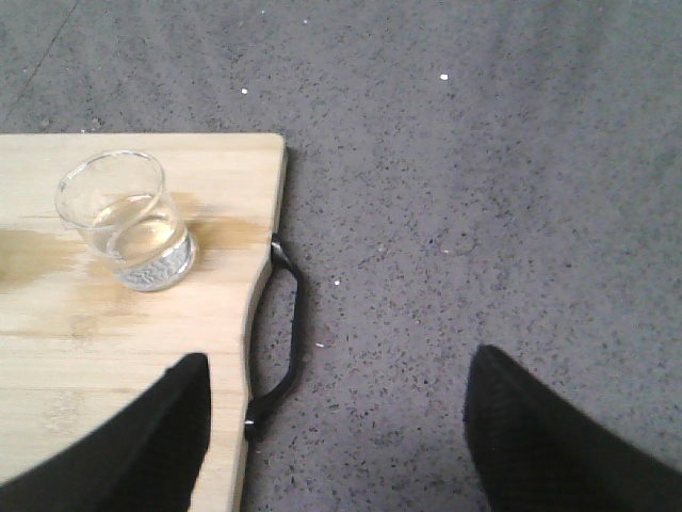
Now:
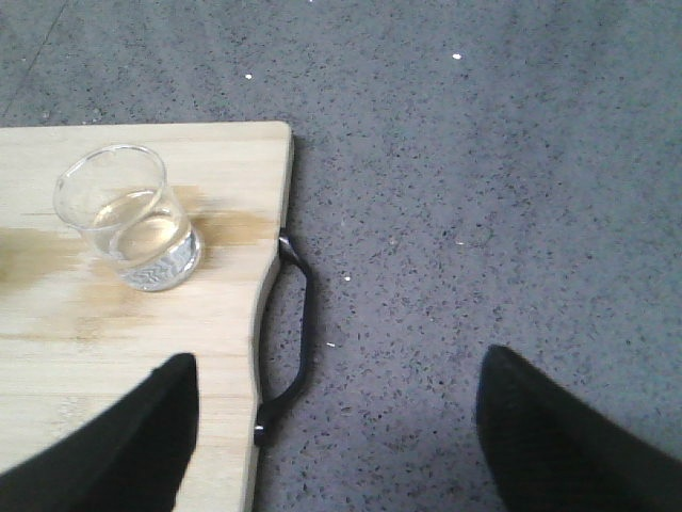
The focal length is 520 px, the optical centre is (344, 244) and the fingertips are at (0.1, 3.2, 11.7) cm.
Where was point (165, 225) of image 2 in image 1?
[161, 228]
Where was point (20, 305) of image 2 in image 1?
[17, 303]
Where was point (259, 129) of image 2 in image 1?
[253, 140]
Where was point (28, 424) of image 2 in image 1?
[21, 416]
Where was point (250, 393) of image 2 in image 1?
[241, 389]
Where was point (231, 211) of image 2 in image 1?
[225, 217]
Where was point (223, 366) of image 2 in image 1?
[215, 363]
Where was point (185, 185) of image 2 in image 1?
[181, 191]
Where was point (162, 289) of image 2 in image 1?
[157, 289]
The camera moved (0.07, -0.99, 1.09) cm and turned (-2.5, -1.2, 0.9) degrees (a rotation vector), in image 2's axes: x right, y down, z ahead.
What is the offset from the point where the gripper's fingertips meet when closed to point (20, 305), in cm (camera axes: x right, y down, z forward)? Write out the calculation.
Same point in image 1: (17, 303)
Lens distortion: small
Without the rotation = (17, 303) rotated by (2.5, 1.2, -0.9) degrees = (34, 284)
Shift in y = 284 − 305 = -21 px
Pixels from centre = 284 − 244 = 40 px
Depth = (focal length × move down − pixels from centre × move ahead) ÷ shift = (520 × (-0.99) − 40 × 1.09) ÷ (-21) = (-514.8 − 43.6) ÷ (-21) = -558.4 ÷ (-21) = 26.6 cm
Right of the camera ≈ -16.4 cm
Down from the camera ≈ 3.1 cm
From the fingertips = (right, down, depth) − fingertips = (-16.4, 3.1, 26.6) − (0.1, 3.2, 11.7) = (-16.5, -0.1, 14.9) cm
Would closing now pinch that exact spot? no
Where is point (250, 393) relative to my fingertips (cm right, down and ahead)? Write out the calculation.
Same point in image 1: (241, 389)
Lens distortion: small
Without the rotation = (241, 389) rotated by (2.5, 1.2, -0.9) degrees = (255, 366)
Shift in y = 366 − 393 = -27 px
Pixels from centre = 366 − 244 = 122 px
Depth = (focal length × move down − pixels from centre × move ahead) ÷ shift = (520 × (-0.99) − 122 × 1.09) ÷ (-27) = (-514.8 − 132.98) ÷ (-27) = -647.78 ÷ (-27) = 24.0 cm
Right of the camera = (x − centre x) × depth ÷ focal length = (250 − 344) × 24.0 ÷ 520 = -4.3 cm
Down from the camera = (y − centre y) × depth ÷ focal length = (393 − 244) × 24.0 ÷ 520 = 6.9 cm
From the fingertips = (right, down, depth) − fingertips = (-4.3, 6.9, 24.0) − (0.1, 3.2, 11.7) = (-4.4, 3.7, 12.3) cm
Would closing now pinch that exact spot? no
